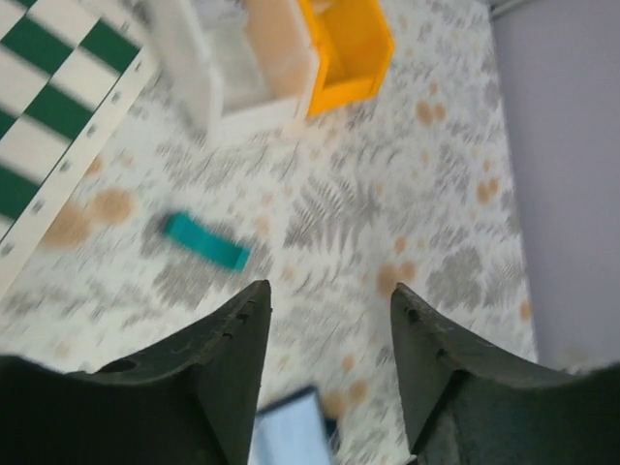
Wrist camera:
Please determine whether the translucent white bin at 242,68 exceeds 70 centimeters in straight-line distance from the gripper's fingertips.

nope

For a robot that picked up the translucent white bin at 242,68, which way would it carry it to reach the orange bin at 348,28, left or right in the frame?

right

Would moving the gripper ahead by 26 centimeters leave its fingertips short of the orange bin at 348,28?

yep

